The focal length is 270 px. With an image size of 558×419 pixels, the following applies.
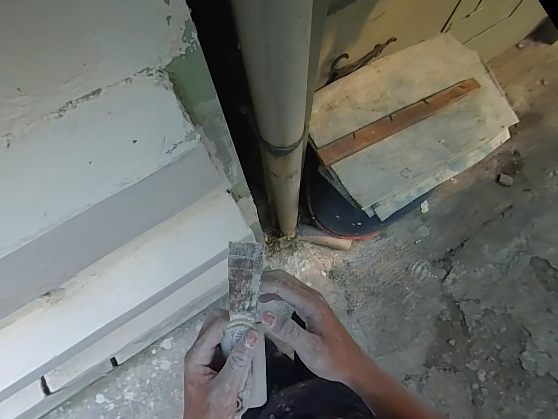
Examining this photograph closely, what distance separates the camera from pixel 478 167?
1.557 meters

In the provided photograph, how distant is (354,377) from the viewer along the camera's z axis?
289 millimetres

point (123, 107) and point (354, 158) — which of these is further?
point (354, 158)

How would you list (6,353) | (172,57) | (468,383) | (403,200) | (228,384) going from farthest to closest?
1. (468,383)
2. (403,200)
3. (6,353)
4. (228,384)
5. (172,57)

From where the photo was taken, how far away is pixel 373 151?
0.757m

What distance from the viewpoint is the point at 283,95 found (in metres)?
0.376

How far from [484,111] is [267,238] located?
3.533 feet

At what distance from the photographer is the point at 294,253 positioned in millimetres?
1512

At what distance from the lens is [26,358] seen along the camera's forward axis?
1.376 ft

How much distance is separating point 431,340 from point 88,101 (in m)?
1.697

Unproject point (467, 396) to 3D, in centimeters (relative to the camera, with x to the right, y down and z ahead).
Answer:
(92.6, 91.9, 133.5)

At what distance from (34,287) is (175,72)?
0.704 feet

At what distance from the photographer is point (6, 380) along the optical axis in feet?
1.353

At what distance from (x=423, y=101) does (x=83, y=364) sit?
3.780 ft

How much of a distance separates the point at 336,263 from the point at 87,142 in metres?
1.457

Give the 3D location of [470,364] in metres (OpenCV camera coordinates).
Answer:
(0.980, 0.796, 1.392)

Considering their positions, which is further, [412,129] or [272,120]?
[412,129]

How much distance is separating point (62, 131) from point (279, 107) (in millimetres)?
273

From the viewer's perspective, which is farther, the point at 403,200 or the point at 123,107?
the point at 403,200

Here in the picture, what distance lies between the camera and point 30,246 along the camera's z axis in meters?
0.180

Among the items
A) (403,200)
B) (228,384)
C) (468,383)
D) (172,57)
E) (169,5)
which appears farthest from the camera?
(468,383)

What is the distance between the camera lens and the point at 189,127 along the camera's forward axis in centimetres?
20.0

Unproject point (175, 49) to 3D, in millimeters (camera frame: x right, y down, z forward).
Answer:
(-82, -126, 215)
